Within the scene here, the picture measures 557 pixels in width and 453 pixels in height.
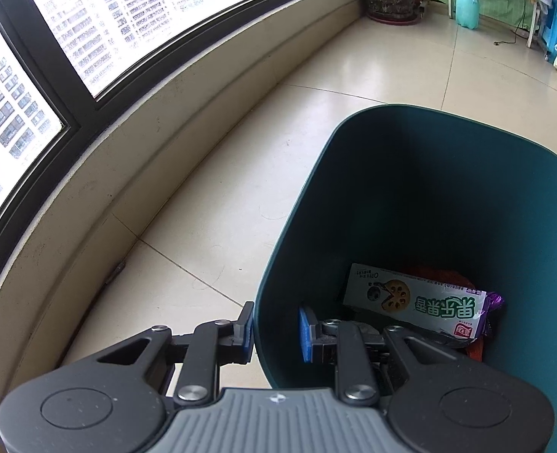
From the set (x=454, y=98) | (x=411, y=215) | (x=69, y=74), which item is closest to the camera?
(x=411, y=215)

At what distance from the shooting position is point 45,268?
390 millimetres

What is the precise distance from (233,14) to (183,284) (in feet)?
2.232

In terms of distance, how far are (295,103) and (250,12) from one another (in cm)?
30.7

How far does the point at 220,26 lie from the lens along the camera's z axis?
0.575 meters

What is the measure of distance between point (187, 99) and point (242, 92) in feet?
0.585

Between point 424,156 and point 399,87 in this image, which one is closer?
point 424,156

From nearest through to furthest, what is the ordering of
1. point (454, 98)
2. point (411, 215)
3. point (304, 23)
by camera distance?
point (411, 215) < point (454, 98) < point (304, 23)

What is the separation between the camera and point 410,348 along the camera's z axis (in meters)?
0.080

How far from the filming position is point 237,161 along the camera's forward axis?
2.021 feet

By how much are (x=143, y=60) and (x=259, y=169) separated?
0.354 m

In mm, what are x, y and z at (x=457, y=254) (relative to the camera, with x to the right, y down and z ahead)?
(190, 28, 258)

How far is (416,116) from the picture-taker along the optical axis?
17.2 centimetres

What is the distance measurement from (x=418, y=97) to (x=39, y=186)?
2.915 ft

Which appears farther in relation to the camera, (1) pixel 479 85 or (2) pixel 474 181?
(1) pixel 479 85

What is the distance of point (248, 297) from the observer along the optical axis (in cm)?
44.1

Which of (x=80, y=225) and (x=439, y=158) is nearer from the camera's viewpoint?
(x=439, y=158)

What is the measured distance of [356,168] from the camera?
7.45 inches

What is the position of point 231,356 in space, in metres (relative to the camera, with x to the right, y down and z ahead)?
(-0.017, 0.048, 0.097)

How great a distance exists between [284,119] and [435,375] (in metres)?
0.680

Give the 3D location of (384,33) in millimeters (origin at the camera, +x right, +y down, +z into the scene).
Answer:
(432, -792, 906)

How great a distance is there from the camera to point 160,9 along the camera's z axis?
46.7 centimetres

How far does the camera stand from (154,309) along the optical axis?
0.461 m
